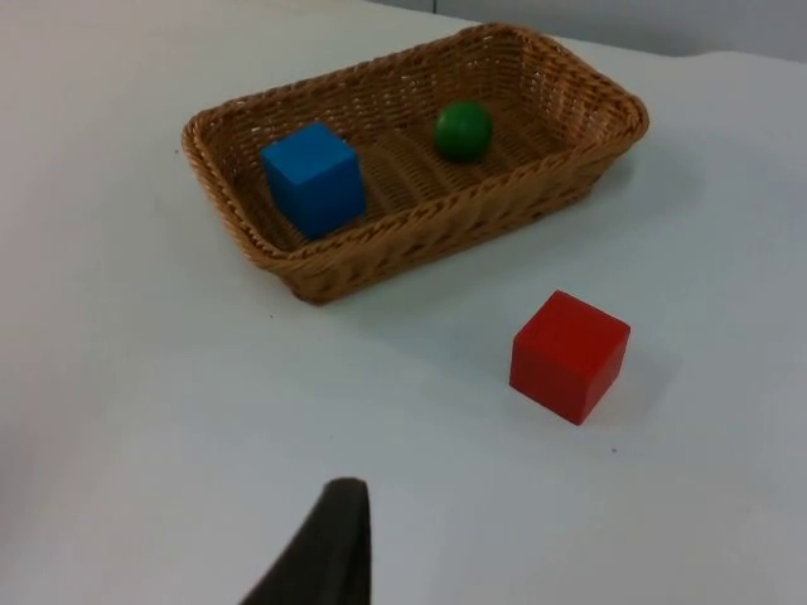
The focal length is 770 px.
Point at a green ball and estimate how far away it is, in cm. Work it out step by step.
Pixel: (463, 126)
Opposite edges: (463, 101), (463, 160)
Size in the image = 160 - 101 = 59 px
Real size ~ 4.3 cm
Depth = focal length * real size / size in the image = 770 * 4.3 / 59 = 56.1 cm
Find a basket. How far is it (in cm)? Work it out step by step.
Pixel: (564, 120)
Opposite edges: (224, 222), (603, 76)
Size in the image = sqrt((603 - 224)**2 + (222 - 76)**2) = 406 px
Real size ~ 29.5 cm
Depth = focal length * real size / size in the image = 770 * 29.5 / 406 = 55.9 cm
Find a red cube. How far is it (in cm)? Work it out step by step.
Pixel: (570, 347)
Opposite edges: (538, 402), (595, 307)
Size in the image = sqrt((595 - 538)**2 + (402 - 307)**2) = 111 px
Real size ~ 6.6 cm
Depth = focal length * real size / size in the image = 770 * 6.6 / 111 = 45.8 cm
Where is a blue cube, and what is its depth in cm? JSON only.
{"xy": [312, 167], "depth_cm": 51.3}
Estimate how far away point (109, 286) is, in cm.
54.5
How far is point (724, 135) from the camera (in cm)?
62.5
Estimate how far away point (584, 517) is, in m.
0.417
